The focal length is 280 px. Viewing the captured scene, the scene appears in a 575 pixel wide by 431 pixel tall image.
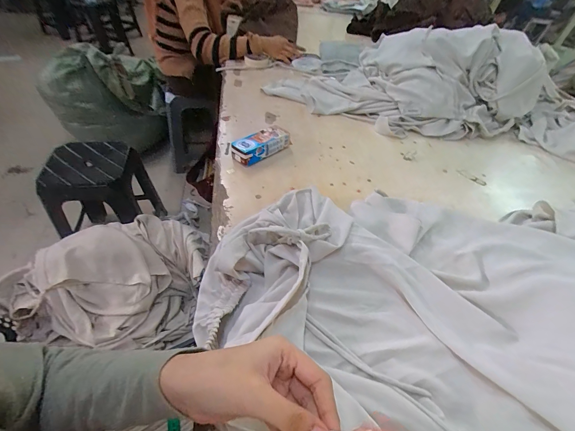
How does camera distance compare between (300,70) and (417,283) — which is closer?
(417,283)

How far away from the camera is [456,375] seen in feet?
1.184

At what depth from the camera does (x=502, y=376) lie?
0.348 meters

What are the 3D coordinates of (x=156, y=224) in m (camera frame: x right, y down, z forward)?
(-0.445, 0.029, 0.953)

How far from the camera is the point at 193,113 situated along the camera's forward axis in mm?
1544

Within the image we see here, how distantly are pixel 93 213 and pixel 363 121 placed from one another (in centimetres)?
129.5

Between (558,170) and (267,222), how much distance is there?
809 millimetres

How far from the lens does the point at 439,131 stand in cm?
77.6

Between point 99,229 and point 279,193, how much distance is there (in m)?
0.686

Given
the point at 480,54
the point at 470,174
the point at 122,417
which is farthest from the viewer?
the point at 480,54

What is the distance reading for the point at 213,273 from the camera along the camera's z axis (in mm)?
428

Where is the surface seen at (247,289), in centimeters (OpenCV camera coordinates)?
(-6.0, 11.1, 42.3)

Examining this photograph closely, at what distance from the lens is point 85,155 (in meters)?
1.026

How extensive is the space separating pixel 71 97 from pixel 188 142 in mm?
606

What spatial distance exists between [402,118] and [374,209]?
0.372 metres

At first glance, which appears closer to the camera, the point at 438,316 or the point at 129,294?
the point at 438,316

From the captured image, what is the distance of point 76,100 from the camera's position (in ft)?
4.793

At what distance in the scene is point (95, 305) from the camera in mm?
826

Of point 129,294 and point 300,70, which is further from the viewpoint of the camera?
point 300,70

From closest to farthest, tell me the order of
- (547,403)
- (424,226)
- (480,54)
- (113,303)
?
(547,403) < (424,226) < (480,54) < (113,303)

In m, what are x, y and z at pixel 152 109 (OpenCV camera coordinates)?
(-0.769, -0.604, 1.600)

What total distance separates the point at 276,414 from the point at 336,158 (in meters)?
0.570

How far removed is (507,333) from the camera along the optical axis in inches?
15.07
